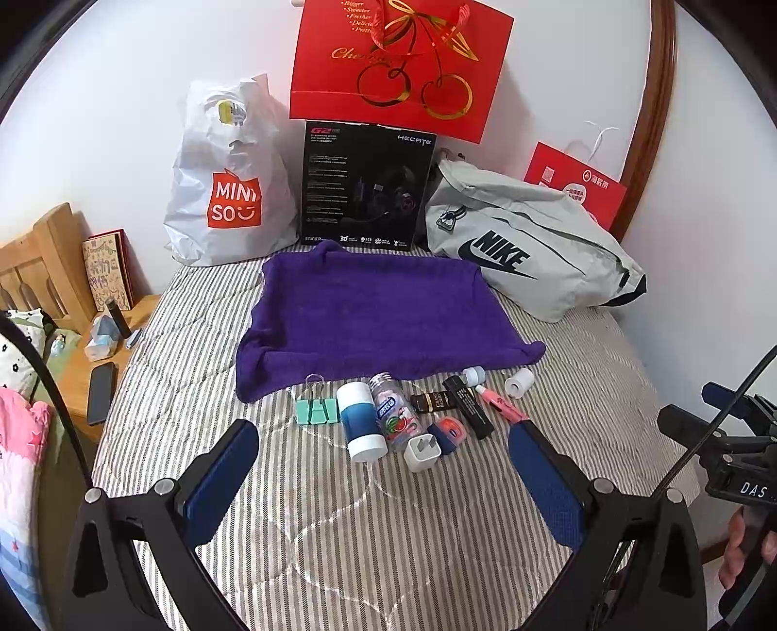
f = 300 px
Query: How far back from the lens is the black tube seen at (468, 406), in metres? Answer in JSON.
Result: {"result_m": 0.315}
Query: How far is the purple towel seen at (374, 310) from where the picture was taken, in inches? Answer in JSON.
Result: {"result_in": 16.5}
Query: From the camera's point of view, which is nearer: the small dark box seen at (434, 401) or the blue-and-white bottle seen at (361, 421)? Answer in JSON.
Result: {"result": "blue-and-white bottle"}
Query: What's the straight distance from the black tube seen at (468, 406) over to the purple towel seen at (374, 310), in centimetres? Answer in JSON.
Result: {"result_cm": 18.8}
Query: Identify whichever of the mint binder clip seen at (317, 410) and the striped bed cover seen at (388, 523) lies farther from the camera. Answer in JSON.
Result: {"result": "mint binder clip"}
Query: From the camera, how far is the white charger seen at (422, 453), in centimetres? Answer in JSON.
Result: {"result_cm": 26.0}
